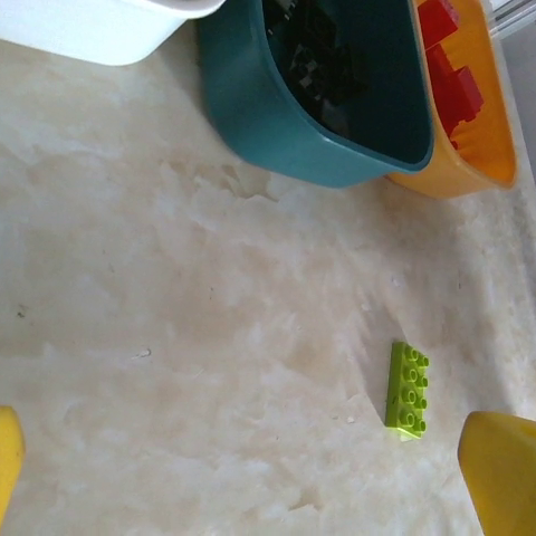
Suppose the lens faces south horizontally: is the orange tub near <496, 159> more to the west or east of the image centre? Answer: west
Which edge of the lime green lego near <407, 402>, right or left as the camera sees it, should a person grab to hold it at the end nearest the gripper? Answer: left
